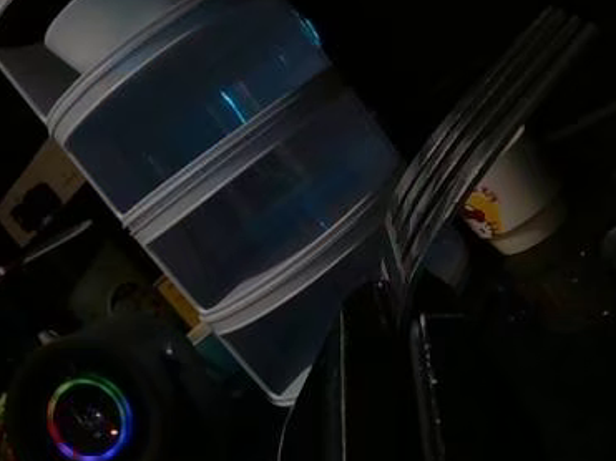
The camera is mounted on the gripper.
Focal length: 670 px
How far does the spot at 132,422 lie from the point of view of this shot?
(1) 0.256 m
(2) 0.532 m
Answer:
2
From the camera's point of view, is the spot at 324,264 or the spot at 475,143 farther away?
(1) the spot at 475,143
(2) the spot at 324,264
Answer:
2
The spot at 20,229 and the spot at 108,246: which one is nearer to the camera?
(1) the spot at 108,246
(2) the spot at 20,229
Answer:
1
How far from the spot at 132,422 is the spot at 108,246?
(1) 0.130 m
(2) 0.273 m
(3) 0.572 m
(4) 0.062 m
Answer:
2
